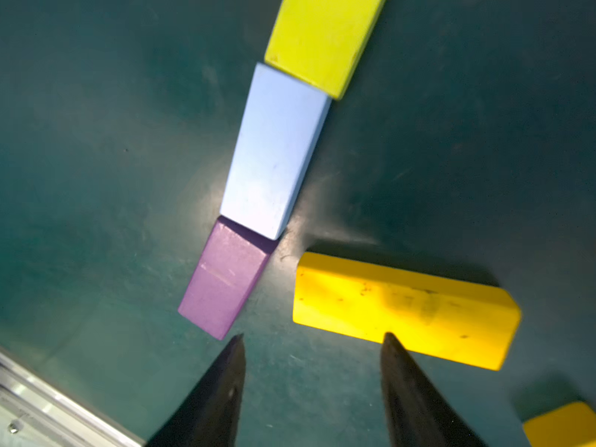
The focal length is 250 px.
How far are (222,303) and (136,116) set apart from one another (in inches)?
3.74

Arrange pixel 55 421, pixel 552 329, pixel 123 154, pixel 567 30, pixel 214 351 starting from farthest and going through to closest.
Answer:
pixel 55 421 → pixel 214 351 → pixel 123 154 → pixel 552 329 → pixel 567 30

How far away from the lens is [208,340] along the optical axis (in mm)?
161

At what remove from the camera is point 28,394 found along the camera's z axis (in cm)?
23.5

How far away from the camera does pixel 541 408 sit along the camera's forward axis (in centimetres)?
11.9

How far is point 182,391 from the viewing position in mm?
184

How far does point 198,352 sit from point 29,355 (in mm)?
165

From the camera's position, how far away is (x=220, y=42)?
0.336ft

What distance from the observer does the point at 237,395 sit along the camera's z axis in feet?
0.300

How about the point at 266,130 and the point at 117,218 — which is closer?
the point at 266,130

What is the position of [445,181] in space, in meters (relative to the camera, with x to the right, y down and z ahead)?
(0.059, -0.016, 0.098)

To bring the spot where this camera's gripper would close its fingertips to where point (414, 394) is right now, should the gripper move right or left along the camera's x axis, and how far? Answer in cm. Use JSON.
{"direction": "right", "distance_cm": 2.7}

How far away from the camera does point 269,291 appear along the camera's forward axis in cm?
13.7

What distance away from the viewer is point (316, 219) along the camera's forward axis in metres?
0.117

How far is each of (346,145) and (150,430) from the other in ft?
0.833

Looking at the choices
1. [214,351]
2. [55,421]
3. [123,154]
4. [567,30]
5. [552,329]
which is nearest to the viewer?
[567,30]

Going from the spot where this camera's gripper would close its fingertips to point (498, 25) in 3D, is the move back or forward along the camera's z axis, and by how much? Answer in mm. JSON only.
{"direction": "back", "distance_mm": 18}

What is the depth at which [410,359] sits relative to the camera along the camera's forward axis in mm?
80

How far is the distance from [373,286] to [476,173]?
0.191ft

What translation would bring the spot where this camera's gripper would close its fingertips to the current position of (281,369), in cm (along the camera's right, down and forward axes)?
(-1.4, 3.4, 5.6)

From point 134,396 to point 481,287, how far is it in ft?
0.800

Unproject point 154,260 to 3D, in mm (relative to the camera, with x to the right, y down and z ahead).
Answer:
(-84, 20, 150)

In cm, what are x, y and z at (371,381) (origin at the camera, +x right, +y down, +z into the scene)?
(4.1, 8.1, 13.9)

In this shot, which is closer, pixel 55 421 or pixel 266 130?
pixel 266 130

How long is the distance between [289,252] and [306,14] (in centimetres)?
9.0

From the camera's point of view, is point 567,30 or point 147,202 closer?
point 567,30

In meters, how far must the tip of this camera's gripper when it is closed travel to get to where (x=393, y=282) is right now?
0.044
